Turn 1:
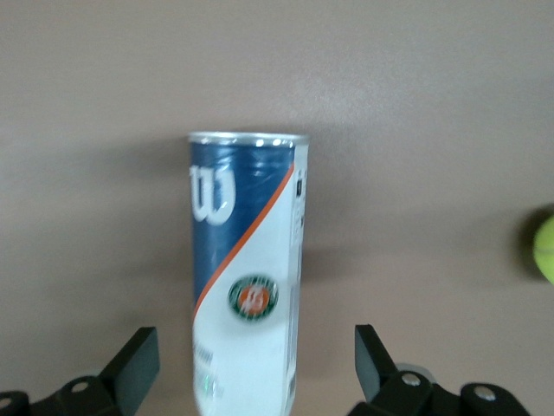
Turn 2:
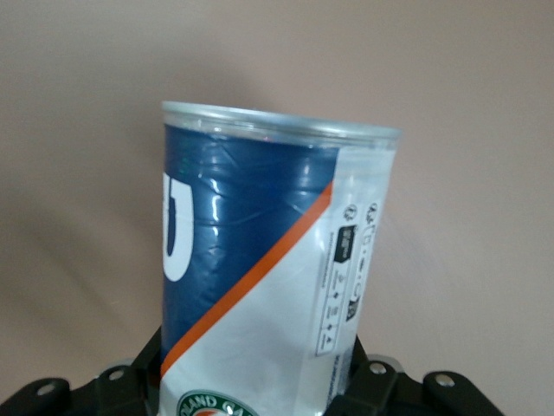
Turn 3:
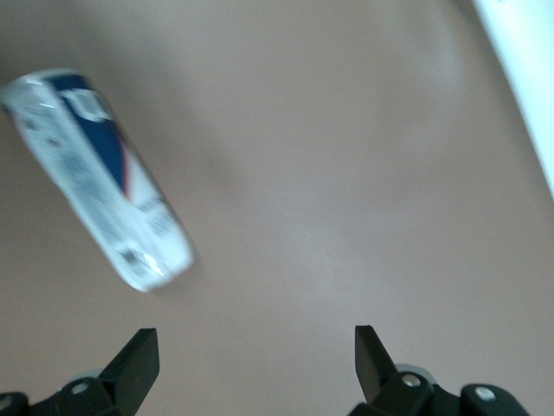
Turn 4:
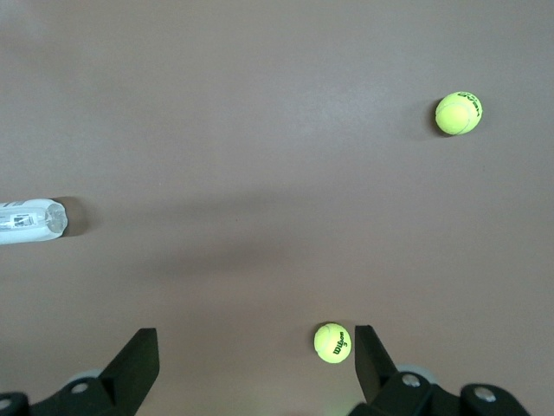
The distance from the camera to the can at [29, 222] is 552 millimetres.
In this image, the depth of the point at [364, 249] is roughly 618 millimetres.
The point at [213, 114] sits 580 millimetres from the camera.
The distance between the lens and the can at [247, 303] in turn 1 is 203 millimetres.
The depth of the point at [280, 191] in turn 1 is 191 millimetres.
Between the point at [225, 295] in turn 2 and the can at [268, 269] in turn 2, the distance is 15 millimetres.
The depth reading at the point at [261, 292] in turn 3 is 411 millimetres.
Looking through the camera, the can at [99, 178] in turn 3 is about 280 millimetres away.
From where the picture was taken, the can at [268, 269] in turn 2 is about 95 millimetres away.
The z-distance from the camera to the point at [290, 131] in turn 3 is 381 millimetres.
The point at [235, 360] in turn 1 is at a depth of 213 millimetres.
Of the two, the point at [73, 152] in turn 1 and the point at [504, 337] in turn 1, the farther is the point at [504, 337] in turn 1.
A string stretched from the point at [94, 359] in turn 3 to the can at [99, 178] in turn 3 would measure 245 millimetres.
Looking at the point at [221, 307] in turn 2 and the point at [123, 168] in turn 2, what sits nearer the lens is the point at [221, 307] in turn 2.
